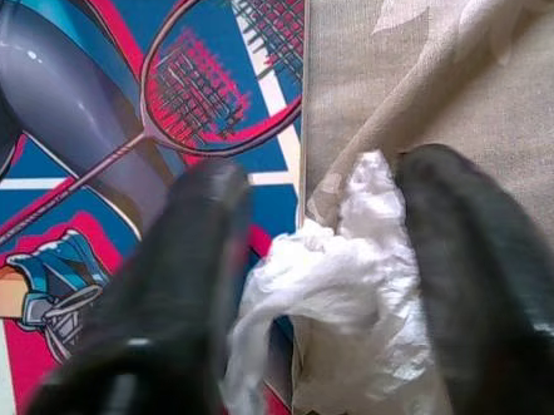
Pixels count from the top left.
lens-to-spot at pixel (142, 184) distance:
12 centimeters
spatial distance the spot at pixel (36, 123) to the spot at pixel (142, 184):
3 centimeters
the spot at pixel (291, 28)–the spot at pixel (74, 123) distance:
6 centimeters
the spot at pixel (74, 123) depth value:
13 centimeters
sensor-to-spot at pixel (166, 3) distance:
13 centimeters
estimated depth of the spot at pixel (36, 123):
13 centimeters
